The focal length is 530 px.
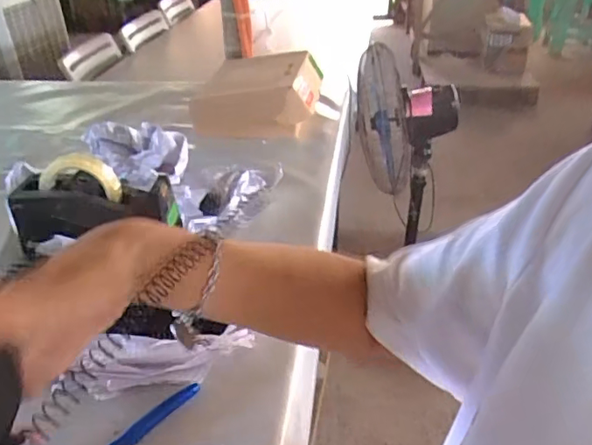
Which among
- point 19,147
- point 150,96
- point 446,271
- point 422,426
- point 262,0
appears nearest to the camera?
point 446,271

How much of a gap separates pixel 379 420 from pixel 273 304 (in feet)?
3.546

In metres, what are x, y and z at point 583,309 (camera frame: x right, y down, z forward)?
(0.131, 0.040, 0.247)

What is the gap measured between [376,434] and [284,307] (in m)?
1.070

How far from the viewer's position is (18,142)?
98.7 cm

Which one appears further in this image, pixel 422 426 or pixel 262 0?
pixel 262 0

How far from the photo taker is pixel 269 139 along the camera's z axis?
3.091 feet

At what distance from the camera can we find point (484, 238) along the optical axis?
0.314 m

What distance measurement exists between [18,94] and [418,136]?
3.066 ft

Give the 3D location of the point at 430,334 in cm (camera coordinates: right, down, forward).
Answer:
(9.1, 7.5, 36.3)

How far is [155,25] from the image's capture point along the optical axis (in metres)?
2.034

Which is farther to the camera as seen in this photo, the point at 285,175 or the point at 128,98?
the point at 128,98

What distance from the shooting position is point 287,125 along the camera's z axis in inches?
36.44

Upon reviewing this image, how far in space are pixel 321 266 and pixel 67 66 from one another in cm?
155.4

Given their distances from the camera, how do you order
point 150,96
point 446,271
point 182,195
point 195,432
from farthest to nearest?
point 150,96 → point 182,195 → point 195,432 → point 446,271

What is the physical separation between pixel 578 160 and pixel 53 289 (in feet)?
0.864

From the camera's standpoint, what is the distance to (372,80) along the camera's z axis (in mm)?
1291

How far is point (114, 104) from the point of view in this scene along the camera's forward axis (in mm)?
1182

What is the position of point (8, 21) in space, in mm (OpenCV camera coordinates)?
(-996, -695, 1841)

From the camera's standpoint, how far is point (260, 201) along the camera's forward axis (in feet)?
2.560

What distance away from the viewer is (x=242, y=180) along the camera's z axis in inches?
30.59

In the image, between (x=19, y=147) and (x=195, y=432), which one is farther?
(x=19, y=147)

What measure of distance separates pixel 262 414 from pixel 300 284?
0.576ft
